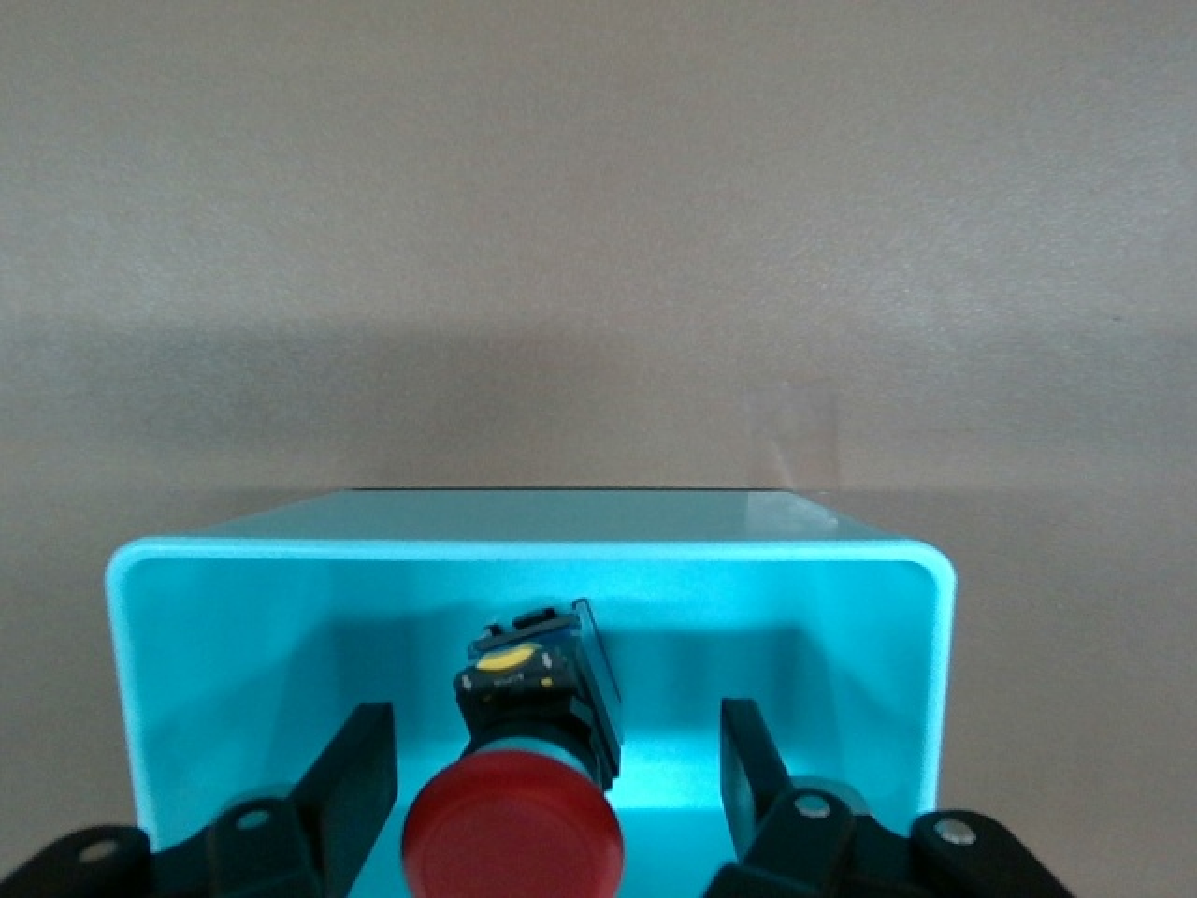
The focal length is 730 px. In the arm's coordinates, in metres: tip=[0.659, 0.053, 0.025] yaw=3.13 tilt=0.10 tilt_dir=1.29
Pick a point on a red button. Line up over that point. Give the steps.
Red button: pixel (515, 842)
Where the gripper would land: (558, 731)
Offset right in the image: about -0.003 m
Offset up in the image: about 0.004 m
Image right, in the arm's axes = (cos(yaw), sin(yaw)) = (cos(3.13), sin(3.13)) = (-1.000, 0.012)
Image up, in the arm's axes = (-sin(yaw), cos(yaw)) = (-0.012, -1.000)
Move = offset right * image right + offset up * image up = -0.003 * (-1.000, 0.012) + 0.004 * (-0.012, -1.000) = (0.003, -0.004) m
Target = tip + move = (0.659, 0.053) + (0.003, -0.004) = (0.662, 0.049) m
Length of the move = sqrt(0.003^2 + (-0.004)^2) = 0.005 m
Lined up before the move (within 0.02 m)? 0.005 < 0.02, so yes
